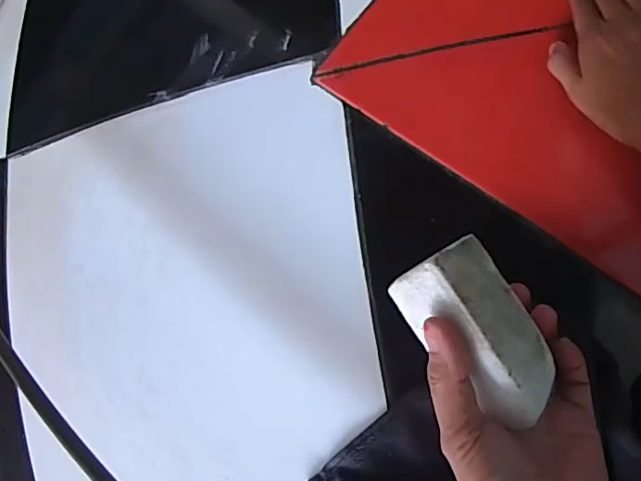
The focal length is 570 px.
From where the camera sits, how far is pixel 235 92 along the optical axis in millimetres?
479

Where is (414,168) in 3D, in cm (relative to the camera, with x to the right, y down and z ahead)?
(6.9, -5.3, 42.0)

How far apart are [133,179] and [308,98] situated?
0.603ft

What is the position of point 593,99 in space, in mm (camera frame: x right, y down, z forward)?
(175, -93, 333)

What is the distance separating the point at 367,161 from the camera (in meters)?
0.43

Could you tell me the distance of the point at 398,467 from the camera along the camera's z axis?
1.250ft

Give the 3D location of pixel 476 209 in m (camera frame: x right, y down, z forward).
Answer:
(0.112, -0.022, 0.399)

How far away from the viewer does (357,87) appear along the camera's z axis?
43.8 cm

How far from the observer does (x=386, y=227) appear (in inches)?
16.46

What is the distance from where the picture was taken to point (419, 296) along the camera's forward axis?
0.850ft

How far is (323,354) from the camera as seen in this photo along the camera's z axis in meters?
0.42

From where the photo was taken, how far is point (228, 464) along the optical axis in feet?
1.44

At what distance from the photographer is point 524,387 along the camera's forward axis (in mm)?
243
